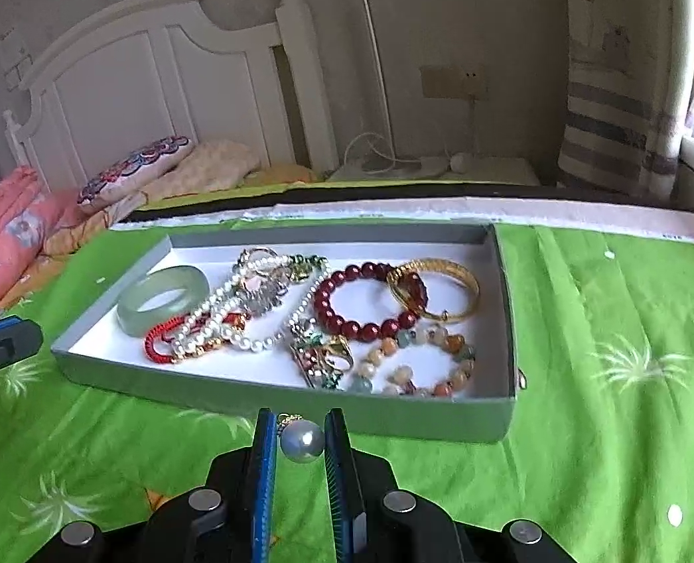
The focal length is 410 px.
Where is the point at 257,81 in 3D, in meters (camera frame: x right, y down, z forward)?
(-0.237, -0.574, 1.047)

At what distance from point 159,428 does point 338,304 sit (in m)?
0.142

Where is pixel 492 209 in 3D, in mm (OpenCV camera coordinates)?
(147, -74, 389)

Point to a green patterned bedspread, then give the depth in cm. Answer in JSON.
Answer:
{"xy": [625, 449], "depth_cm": 15.1}

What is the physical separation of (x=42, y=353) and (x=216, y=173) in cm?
81.7

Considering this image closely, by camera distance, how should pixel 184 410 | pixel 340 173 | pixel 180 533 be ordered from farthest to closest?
pixel 340 173 → pixel 184 410 → pixel 180 533

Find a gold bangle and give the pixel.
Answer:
(452,289)

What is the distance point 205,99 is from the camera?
111.0 centimetres

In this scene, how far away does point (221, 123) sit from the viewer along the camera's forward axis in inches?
45.08

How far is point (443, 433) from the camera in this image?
0.570 feet

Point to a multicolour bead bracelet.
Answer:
[426, 365]

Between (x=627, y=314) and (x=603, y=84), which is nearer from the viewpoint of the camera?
(x=627, y=314)

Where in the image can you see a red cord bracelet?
[160, 345]

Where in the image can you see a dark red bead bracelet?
(363, 298)

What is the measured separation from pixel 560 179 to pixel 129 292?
791mm

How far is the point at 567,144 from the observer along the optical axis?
0.703 metres

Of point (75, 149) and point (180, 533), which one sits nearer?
point (180, 533)

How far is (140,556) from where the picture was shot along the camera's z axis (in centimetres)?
5.3

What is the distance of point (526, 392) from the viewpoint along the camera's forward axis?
0.642 ft

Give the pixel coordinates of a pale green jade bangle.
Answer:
(160, 298)

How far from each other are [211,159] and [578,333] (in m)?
1.040

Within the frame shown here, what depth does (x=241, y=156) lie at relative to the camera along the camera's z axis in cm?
111.0

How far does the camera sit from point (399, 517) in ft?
0.236
